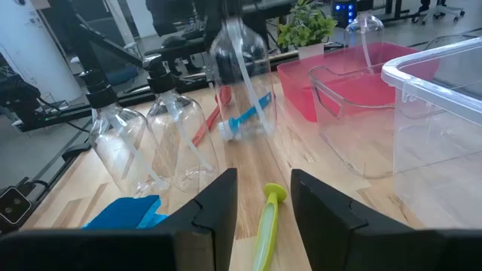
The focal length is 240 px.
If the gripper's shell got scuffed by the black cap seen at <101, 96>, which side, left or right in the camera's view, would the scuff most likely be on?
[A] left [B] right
[A]
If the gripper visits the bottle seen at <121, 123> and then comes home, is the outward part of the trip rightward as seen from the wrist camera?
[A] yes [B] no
[B]
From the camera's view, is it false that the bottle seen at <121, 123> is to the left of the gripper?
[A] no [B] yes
[A]
